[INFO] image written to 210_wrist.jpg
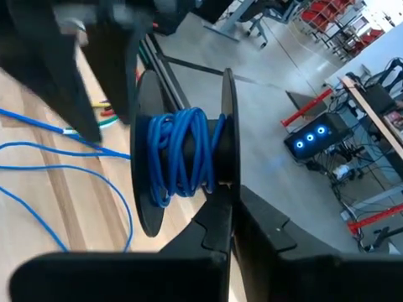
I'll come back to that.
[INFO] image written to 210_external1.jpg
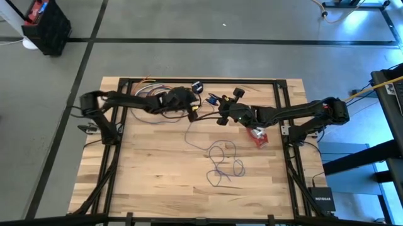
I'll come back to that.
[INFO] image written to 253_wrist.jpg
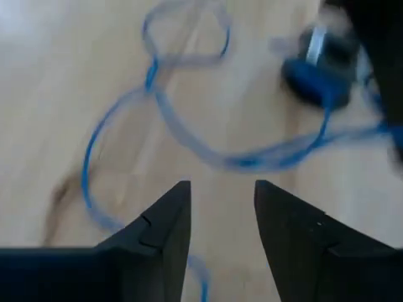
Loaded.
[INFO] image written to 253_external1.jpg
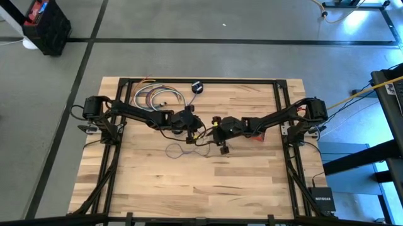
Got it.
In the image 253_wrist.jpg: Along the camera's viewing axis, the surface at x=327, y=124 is twenty-two centimetres out.
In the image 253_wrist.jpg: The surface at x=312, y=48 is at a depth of twenty-two centimetres.
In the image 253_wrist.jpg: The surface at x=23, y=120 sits seventeen centimetres from the camera.
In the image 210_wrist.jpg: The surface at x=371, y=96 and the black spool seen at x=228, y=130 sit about two hundred eighty-three centimetres from each other.
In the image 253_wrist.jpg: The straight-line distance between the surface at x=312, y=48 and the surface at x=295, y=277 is twenty centimetres.
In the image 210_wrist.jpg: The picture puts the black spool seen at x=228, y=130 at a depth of eleven centimetres.
